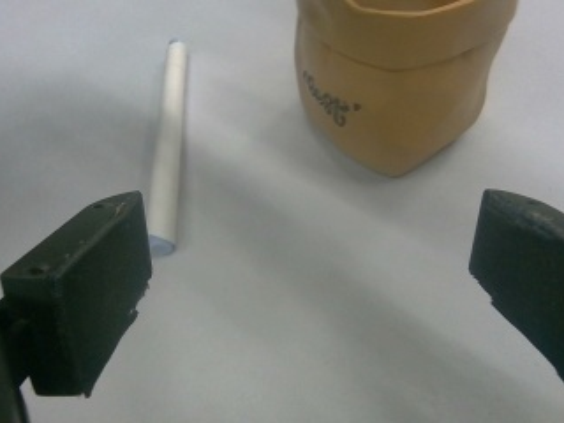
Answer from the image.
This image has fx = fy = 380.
Distance of point [78, 138] from the lens?
[A] 0.465 metres
[B] 0.101 metres
[C] 0.217 metres
[D] 0.995 metres
C
Given point [62, 296] and point [376, 120], return the one closer to the camera.
[A] point [376, 120]
[B] point [62, 296]
B
Depth to point [173, 185], please.
[A] 0.359 metres
[B] 0.092 metres
[C] 0.182 metres
C
If you measured from the camera, would point [436, 228] or point [390, 96] be closer?
[A] point [390, 96]
[B] point [436, 228]
A
Is point [60, 205] less than 0.11 metres away from where the picture was taken?
[A] No
[B] Yes
A
Checking: how far is point [60, 205] from point [62, 296]?
[A] 0.214 metres
[B] 0.148 metres
[C] 0.102 metres
B
